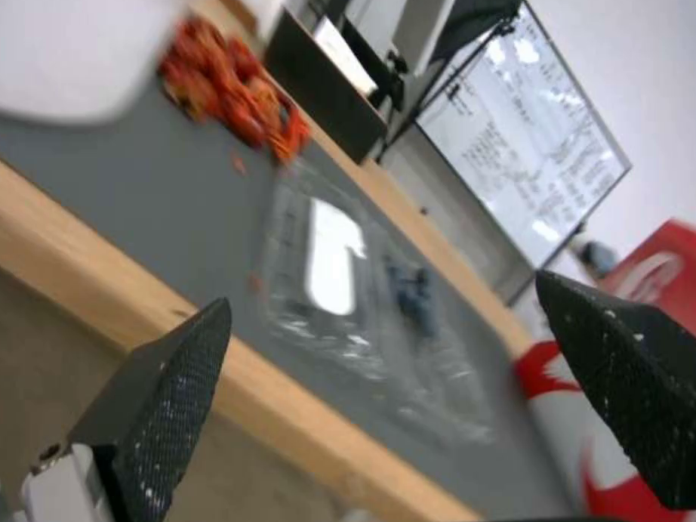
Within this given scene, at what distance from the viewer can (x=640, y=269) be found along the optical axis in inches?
20.46

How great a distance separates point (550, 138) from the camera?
2711 mm

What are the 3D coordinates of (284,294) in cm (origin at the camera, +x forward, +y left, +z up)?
(25.0, 4.3, -1.7)

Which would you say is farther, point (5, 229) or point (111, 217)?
point (111, 217)

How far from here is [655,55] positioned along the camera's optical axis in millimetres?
2577

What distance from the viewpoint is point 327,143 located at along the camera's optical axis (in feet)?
2.051

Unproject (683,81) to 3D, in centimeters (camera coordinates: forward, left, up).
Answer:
(264.2, -245.5, 98.2)

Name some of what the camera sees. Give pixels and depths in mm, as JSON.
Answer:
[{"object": "container", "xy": [418, 307], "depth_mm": 394}]

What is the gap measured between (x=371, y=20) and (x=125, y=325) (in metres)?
2.634

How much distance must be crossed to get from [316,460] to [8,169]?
190 mm

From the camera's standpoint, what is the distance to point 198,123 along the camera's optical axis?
12.71 inches

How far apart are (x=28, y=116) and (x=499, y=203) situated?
3.055 meters

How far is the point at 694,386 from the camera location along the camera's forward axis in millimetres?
66

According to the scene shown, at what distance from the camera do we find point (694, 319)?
1.406 feet

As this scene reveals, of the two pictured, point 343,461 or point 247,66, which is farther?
point 247,66

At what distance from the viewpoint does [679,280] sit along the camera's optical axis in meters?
0.458

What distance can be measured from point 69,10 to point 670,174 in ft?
12.612

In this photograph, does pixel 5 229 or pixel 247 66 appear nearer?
pixel 5 229
